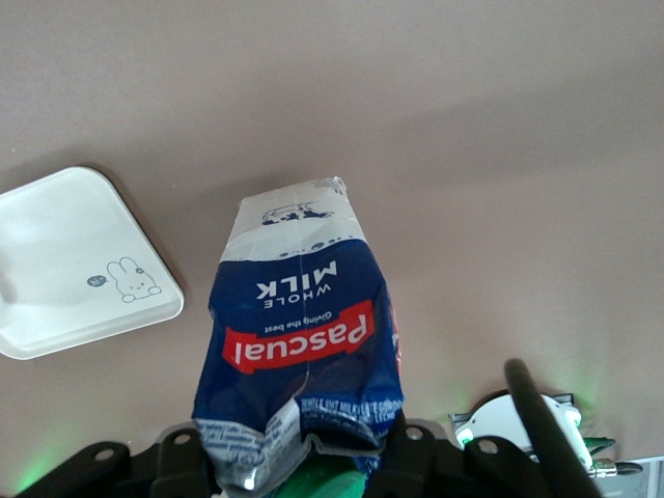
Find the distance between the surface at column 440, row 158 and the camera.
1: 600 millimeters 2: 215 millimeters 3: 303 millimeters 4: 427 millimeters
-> 4
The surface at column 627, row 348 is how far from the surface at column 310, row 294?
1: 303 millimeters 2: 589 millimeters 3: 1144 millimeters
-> 2
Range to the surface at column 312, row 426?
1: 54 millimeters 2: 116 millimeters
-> 2
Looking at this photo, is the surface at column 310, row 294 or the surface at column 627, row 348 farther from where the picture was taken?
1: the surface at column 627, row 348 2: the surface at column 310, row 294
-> 1
